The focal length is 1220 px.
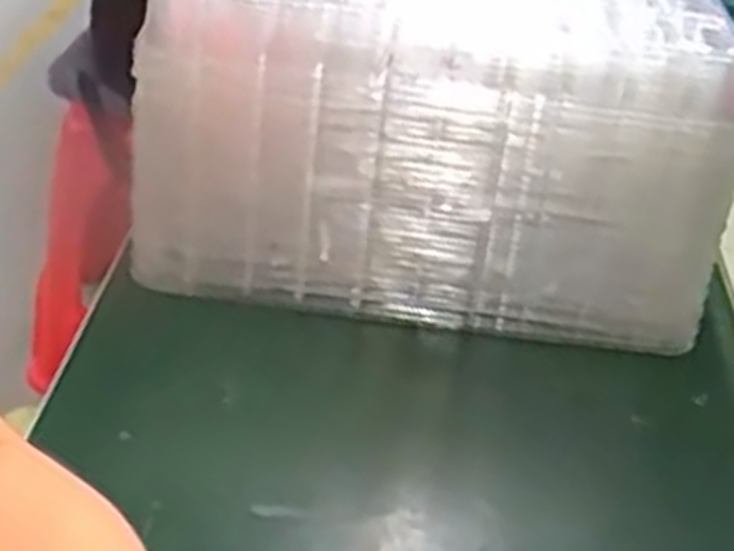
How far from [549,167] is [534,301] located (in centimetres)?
6.8

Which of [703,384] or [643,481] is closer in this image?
[643,481]

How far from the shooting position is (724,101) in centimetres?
49.7

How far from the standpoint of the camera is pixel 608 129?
50.1 cm

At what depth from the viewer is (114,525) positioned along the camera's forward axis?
1.106 feet

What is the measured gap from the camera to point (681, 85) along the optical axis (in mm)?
509

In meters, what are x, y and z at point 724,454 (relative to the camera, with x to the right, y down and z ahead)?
(0.149, 0.075, 0.507)

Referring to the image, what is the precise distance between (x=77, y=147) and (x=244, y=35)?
105.7cm

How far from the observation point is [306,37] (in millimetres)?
501

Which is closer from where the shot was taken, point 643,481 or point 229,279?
point 643,481

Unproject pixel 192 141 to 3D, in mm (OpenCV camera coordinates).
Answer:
(-76, -58, 528)

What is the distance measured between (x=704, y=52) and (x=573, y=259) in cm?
10.4

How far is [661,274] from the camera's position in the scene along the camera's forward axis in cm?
53.5

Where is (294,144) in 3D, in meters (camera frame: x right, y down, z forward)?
(-0.031, -0.056, 0.522)

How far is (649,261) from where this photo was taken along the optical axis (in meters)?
0.533

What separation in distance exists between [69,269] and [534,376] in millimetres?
1101

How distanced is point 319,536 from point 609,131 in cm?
20.4

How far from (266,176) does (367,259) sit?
59 millimetres

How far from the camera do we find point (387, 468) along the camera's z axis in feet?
1.587

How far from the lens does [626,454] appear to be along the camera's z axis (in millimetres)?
507
